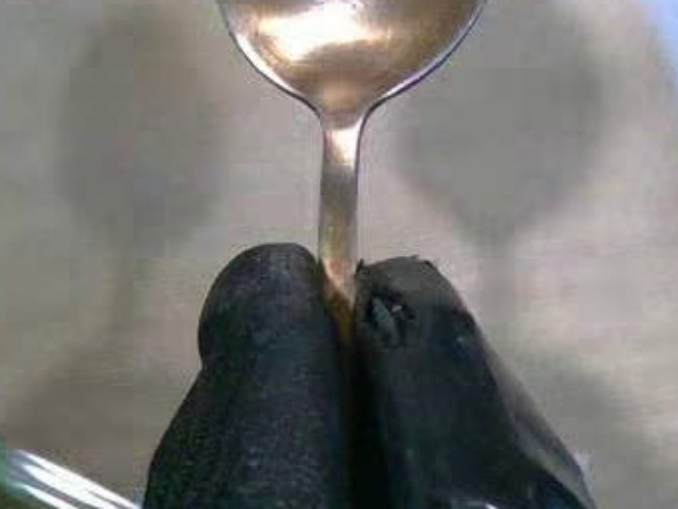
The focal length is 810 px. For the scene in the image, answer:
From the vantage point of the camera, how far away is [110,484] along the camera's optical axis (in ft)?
0.439

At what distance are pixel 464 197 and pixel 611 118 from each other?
3.6 cm

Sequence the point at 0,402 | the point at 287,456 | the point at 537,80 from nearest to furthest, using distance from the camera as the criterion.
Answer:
the point at 287,456, the point at 0,402, the point at 537,80

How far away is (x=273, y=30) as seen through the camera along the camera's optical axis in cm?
10.8

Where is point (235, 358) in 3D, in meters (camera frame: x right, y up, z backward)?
(-0.009, -0.010, -0.074)

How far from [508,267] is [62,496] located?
0.291 feet

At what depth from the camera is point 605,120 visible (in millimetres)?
169

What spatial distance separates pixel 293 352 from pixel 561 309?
90 millimetres

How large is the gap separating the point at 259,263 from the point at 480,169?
0.080m

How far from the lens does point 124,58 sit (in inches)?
7.04

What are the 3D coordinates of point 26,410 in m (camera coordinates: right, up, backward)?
(-0.055, -0.028, -0.139)

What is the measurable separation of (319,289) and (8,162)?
105 mm

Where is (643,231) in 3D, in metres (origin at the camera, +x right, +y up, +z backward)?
(0.057, 0.004, -0.158)

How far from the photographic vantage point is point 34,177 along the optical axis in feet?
0.542

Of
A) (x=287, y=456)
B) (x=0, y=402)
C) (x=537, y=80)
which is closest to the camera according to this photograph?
(x=287, y=456)

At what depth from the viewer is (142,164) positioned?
6.55 inches

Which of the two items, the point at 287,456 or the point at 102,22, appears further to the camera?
the point at 102,22

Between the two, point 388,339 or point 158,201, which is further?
point 158,201

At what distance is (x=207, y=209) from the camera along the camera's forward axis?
16.1cm

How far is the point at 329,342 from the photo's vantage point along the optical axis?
79 mm

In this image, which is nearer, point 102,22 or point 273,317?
point 273,317

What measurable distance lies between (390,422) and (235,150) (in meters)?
0.108

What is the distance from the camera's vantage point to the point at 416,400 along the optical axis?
6.8 centimetres
